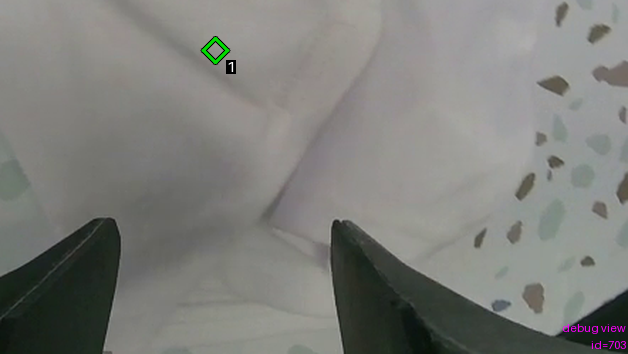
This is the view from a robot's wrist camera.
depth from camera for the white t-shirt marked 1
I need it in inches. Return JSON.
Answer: {"answer_in": 7.5}
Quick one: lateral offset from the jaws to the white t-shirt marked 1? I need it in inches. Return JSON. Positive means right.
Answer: {"right_in": -0.2}
